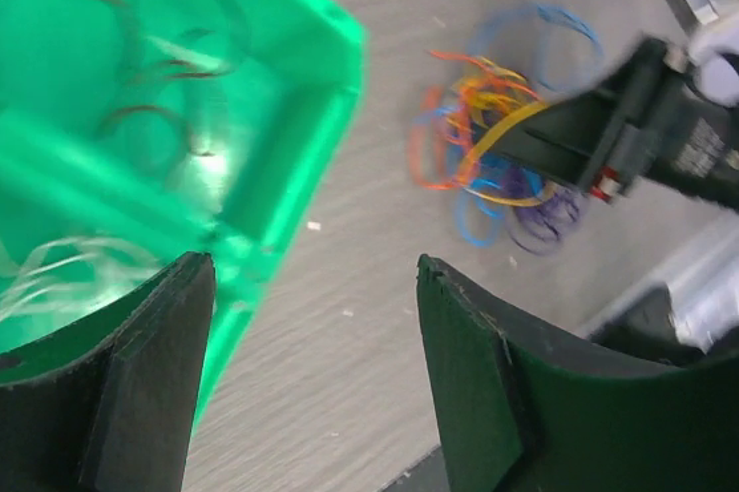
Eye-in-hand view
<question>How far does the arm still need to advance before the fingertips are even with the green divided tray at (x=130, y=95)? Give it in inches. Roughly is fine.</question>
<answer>5in</answer>
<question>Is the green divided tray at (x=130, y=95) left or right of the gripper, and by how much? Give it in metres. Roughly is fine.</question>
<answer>0.09m to the left</answer>
